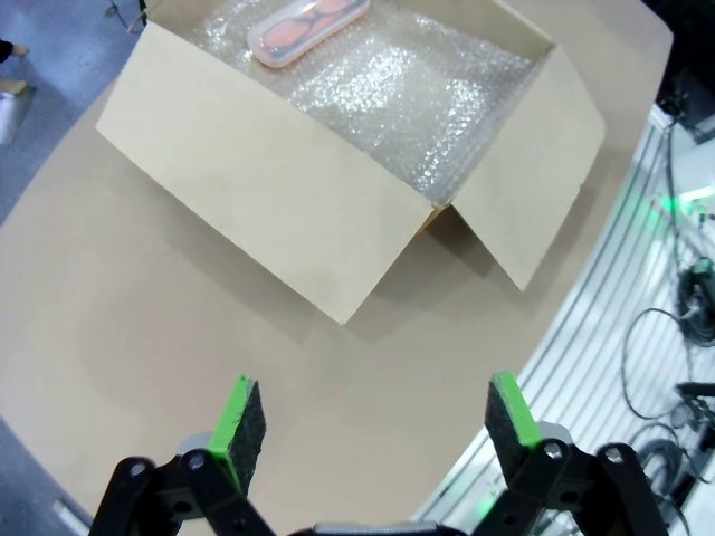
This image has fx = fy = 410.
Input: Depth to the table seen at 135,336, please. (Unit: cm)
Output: 37.3 cm
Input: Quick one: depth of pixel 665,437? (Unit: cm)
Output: 55.5 cm
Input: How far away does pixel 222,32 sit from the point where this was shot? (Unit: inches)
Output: 16.0 in
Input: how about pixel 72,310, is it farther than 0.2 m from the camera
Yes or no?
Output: yes
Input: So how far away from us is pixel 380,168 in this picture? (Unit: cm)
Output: 31.1 cm
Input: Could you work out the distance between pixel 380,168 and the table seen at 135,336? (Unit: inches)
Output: 11.6 in
